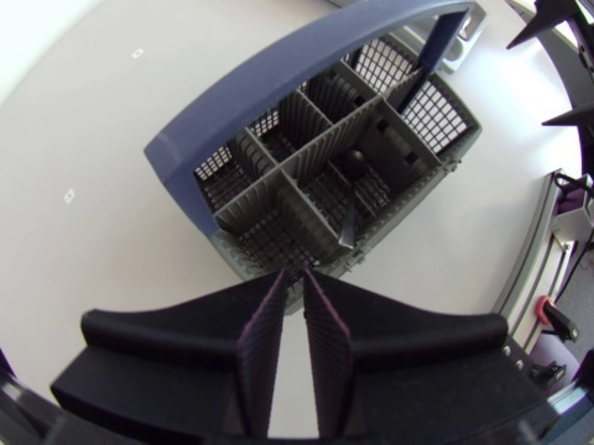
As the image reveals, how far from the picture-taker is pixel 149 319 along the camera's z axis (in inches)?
1.79

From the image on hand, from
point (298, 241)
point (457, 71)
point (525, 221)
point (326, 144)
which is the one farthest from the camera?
point (457, 71)

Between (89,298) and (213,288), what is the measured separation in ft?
0.54

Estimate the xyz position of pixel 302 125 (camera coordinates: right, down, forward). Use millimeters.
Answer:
(5, -88, 245)

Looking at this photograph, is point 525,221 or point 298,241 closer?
point 298,241

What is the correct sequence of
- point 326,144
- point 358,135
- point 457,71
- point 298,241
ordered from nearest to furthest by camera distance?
point 326,144
point 358,135
point 298,241
point 457,71

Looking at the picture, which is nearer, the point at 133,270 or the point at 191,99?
the point at 133,270

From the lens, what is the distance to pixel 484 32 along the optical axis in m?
0.37

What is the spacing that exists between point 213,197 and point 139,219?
0.307 feet

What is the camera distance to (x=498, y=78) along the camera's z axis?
13.74 inches

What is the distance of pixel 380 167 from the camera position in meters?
0.26

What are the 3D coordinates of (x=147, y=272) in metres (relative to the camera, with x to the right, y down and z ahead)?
(-0.161, 0.057, 0.272)

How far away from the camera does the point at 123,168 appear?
0.950 ft

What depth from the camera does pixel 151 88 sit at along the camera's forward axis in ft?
1.01

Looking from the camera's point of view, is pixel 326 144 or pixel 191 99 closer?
pixel 326 144

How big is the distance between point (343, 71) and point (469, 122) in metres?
0.12

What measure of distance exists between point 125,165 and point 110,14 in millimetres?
366

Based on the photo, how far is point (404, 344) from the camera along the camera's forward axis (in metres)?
0.04

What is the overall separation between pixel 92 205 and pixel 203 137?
0.30 m

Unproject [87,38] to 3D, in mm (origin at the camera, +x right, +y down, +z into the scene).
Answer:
(-393, -333, 325)

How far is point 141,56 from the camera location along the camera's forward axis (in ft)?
1.05

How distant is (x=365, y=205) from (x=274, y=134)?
12.3 centimetres

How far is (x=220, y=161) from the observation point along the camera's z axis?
0.28 m
